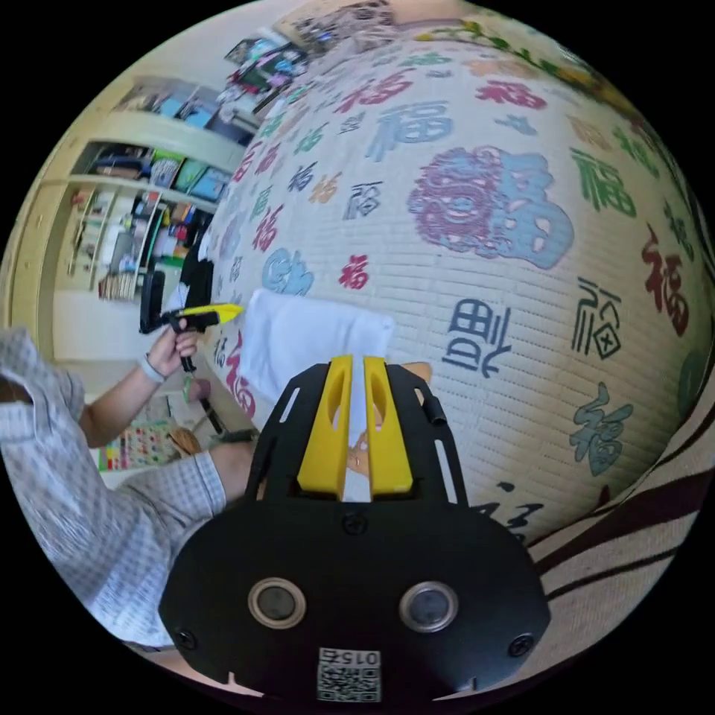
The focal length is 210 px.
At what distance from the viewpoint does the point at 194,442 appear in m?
0.94

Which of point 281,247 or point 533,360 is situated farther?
point 281,247

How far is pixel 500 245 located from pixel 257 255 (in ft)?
1.51

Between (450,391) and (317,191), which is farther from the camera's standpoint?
(317,191)

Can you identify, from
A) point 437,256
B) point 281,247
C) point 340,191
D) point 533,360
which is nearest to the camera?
point 533,360

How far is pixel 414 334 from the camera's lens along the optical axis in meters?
0.22

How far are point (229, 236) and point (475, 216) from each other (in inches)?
27.65

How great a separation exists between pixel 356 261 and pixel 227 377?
0.46m

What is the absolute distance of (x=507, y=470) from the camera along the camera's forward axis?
0.17 meters

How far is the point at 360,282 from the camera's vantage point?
0.842 ft

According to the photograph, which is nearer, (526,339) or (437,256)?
(526,339)

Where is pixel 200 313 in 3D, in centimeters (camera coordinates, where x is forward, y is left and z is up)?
(35.2, 32.3, 9.9)

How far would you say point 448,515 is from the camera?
0.04 metres

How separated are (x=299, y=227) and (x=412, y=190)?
0.21 meters

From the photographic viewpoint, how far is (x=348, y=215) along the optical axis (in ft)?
0.86

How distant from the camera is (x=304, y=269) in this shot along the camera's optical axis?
31.5cm

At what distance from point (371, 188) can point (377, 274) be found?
14.2 cm

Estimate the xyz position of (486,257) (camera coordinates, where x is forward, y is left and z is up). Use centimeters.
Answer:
(17.3, -13.0, 10.6)

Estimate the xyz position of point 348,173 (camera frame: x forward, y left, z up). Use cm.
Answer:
(26.0, 1.5, 30.8)

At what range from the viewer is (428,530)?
0.138ft

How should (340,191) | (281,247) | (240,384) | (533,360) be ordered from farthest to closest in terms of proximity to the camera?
(240,384) > (281,247) > (340,191) > (533,360)

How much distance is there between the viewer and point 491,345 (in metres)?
0.18

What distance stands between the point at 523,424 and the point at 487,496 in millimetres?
88
